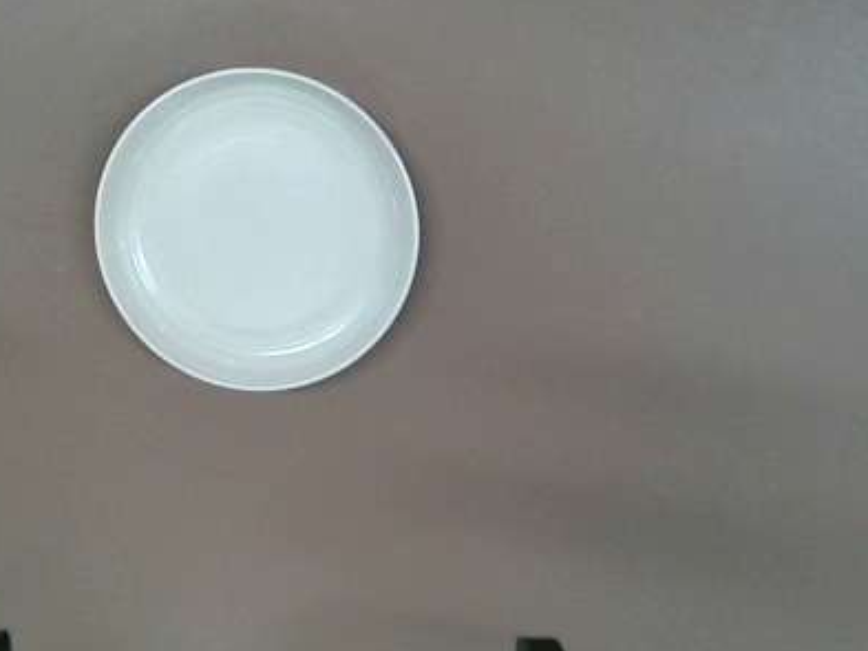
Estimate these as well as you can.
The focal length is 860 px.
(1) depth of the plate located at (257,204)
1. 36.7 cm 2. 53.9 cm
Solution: 2. 53.9 cm
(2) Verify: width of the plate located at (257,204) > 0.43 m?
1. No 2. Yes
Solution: 1. No
